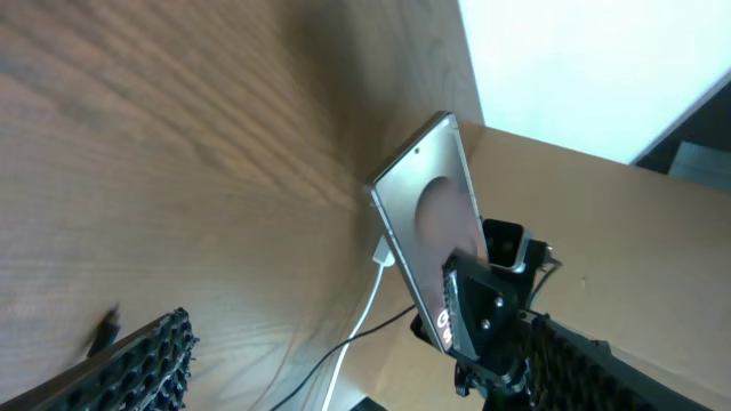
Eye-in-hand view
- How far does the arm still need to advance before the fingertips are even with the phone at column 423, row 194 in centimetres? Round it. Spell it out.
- twelve centimetres
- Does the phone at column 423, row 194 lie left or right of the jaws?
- right
